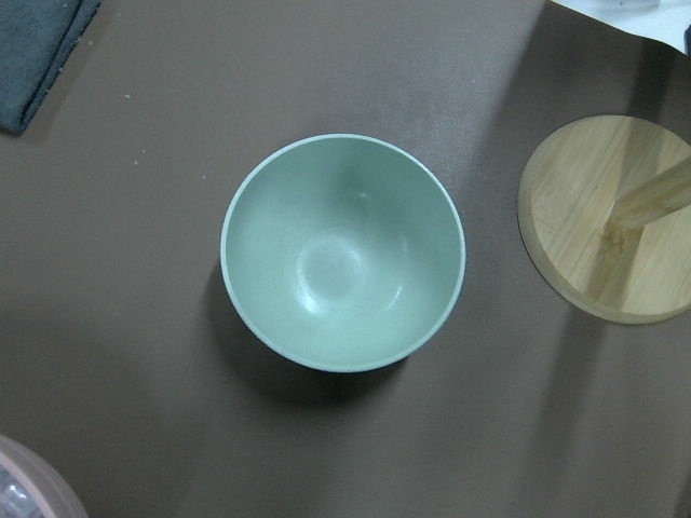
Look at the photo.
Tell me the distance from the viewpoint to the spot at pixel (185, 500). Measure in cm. 28.7
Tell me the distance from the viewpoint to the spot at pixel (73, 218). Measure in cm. 32.1
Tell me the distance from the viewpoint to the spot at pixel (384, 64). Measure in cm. 36.6
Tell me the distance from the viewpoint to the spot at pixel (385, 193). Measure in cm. 31.1
